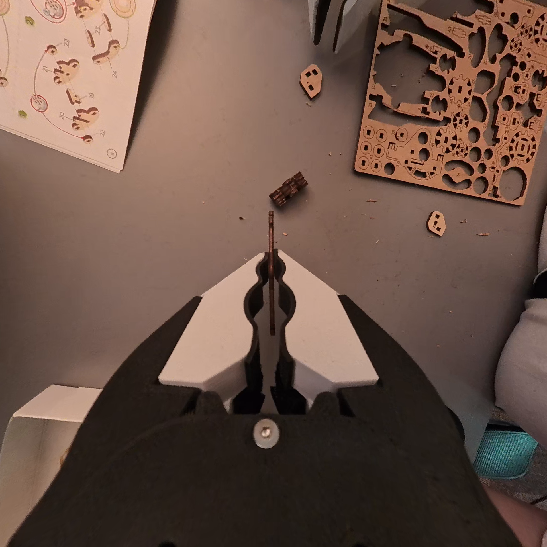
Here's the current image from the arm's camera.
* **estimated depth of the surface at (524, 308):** 243 mm
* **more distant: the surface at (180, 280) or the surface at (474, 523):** the surface at (180, 280)
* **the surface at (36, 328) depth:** 174 mm
